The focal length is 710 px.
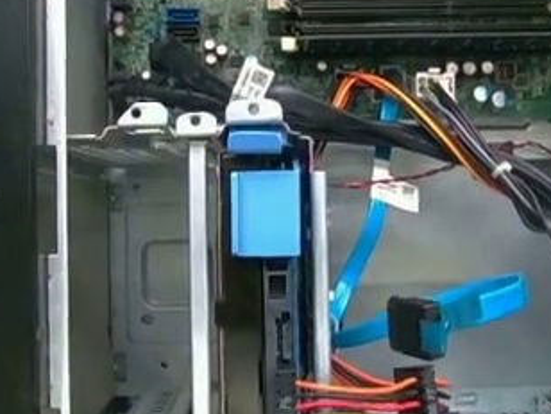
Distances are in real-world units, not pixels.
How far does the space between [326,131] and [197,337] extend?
0.117 metres

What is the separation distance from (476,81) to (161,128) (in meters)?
0.197

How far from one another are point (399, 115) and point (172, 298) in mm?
150

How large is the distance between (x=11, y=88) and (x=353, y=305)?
0.745 feet

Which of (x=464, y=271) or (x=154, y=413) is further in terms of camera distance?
(x=464, y=271)

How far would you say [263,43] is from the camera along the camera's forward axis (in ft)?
1.172

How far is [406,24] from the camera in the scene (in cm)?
34.9

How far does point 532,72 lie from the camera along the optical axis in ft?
1.174

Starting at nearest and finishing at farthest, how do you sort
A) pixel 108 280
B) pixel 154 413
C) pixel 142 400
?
pixel 154 413 → pixel 142 400 → pixel 108 280

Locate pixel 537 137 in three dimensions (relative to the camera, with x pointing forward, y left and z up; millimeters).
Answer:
(366, -137, 36)

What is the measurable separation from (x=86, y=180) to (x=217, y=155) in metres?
0.122

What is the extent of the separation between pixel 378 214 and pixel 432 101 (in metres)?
0.060

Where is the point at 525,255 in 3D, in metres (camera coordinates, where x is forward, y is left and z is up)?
(0.377, -0.133, -0.026)

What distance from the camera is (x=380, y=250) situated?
377 millimetres

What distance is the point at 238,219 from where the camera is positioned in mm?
217

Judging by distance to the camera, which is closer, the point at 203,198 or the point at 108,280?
the point at 203,198

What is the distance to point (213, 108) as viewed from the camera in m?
0.302

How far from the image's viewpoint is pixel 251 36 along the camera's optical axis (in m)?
0.357

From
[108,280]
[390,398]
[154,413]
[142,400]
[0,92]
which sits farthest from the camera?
[108,280]

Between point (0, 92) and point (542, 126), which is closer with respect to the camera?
point (0, 92)

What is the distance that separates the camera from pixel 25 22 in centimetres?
20.1

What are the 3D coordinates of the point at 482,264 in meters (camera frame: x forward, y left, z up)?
(0.377, -0.110, -0.030)

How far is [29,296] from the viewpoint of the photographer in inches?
7.96
